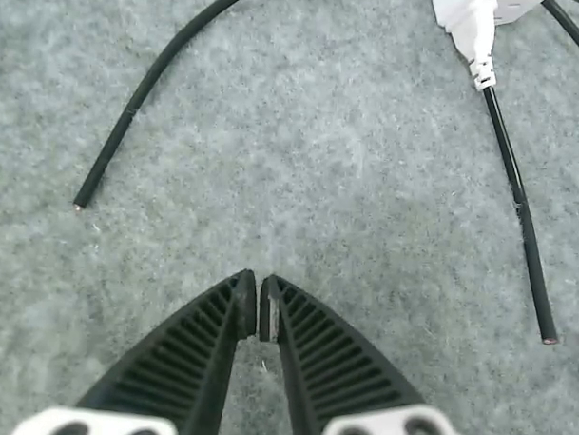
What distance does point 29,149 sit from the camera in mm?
146

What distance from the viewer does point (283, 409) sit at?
148mm

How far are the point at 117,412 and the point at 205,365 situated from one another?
0.067 ft

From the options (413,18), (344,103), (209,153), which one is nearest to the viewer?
(209,153)

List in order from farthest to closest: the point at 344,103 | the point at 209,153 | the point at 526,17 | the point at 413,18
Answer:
1. the point at 526,17
2. the point at 413,18
3. the point at 344,103
4. the point at 209,153

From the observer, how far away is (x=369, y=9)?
206 mm

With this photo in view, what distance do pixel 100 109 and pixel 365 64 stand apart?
0.12 metres

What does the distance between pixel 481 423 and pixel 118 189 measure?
6.47 inches

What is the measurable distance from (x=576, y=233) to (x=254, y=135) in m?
0.17

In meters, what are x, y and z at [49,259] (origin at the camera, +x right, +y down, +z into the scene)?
(-0.077, 0.013, 0.139)

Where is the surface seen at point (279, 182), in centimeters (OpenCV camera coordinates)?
(-0.4, -1.4, 17.0)

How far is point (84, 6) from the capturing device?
163 millimetres

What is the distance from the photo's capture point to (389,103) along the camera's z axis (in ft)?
0.64

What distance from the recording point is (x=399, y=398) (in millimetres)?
83

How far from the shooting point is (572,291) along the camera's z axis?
201mm

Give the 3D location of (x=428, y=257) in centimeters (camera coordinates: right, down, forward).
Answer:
(5.9, 1.7, 18.1)

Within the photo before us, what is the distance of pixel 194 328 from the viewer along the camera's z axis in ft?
0.34

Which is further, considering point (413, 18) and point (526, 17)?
point (526, 17)

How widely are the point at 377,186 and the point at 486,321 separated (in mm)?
73

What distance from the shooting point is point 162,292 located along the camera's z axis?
0.15m

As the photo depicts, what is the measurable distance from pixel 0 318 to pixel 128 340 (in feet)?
0.12

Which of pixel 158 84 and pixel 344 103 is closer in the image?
pixel 158 84

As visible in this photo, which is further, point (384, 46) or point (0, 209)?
point (384, 46)
